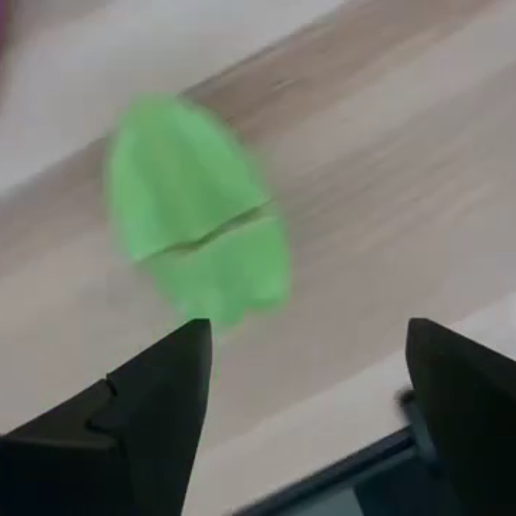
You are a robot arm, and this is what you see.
Input: Along the approach axis only, how far from the fingertips to the light green leafy toy at (201, 231)?
Output: 34 mm
Input: Is the light green leafy toy at (201, 231) right of the gripper or left of it?
Output: Left
